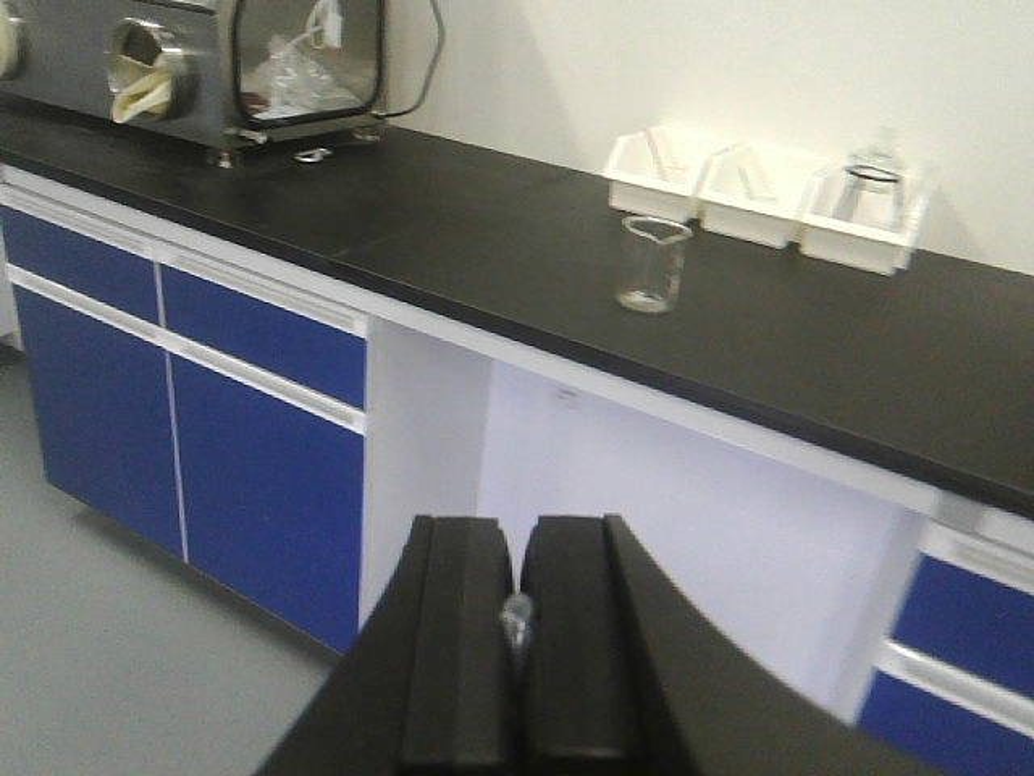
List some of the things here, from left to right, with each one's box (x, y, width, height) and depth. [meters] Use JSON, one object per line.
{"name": "blue cabinet", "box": [16, 288, 165, 267], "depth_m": 1.325}
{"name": "blue cabinet", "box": [173, 357, 191, 293], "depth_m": 1.178}
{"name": "white plastic bin", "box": [604, 126, 128, 95], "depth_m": 1.355}
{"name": "clear glass beaker", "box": [616, 217, 75, 97], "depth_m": 0.892}
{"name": "white plastic bin", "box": [700, 142, 130, 105], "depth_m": 1.347}
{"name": "white plastic bin", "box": [800, 165, 135, 110], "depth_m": 1.138}
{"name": "clear glass bottle", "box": [832, 126, 74, 105], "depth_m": 1.147}
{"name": "blue cabinet", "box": [858, 524, 176, 252], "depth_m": 0.748}

